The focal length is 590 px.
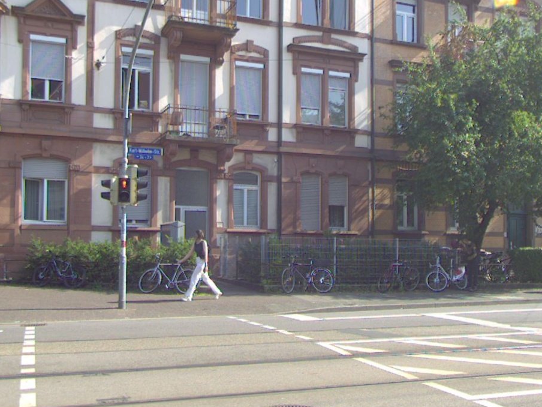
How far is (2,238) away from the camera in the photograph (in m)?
17.6

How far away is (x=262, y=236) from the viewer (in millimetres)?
17270

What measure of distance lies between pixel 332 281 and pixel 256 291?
10.0ft

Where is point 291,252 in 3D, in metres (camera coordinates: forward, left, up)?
(17.16, -0.58, -1.37)

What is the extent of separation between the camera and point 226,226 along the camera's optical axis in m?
20.8

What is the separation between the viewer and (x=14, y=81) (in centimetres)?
1794

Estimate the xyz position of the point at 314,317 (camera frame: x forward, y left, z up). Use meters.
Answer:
(10.83, -0.78, -2.01)

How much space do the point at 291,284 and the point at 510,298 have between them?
5.64 meters

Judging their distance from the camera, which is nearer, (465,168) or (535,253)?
(465,168)

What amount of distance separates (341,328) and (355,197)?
535 inches

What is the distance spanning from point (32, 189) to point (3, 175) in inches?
49.0

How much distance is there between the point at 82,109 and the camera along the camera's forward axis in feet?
61.7

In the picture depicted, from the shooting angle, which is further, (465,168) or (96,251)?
(465,168)

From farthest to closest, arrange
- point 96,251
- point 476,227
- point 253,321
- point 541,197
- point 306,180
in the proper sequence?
point 306,180 > point 476,227 > point 541,197 > point 96,251 > point 253,321

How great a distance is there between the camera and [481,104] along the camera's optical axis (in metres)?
19.0

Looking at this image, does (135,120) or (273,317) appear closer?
(273,317)

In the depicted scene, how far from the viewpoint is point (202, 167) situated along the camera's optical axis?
68.8 feet

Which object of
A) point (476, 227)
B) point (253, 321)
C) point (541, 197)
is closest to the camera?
point (253, 321)

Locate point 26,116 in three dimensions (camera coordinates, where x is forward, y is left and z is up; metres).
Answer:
(18.00, 7.67, 2.61)

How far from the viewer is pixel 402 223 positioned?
24096 millimetres

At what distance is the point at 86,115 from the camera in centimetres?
1880

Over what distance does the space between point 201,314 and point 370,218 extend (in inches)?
512

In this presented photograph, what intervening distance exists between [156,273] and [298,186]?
779 centimetres
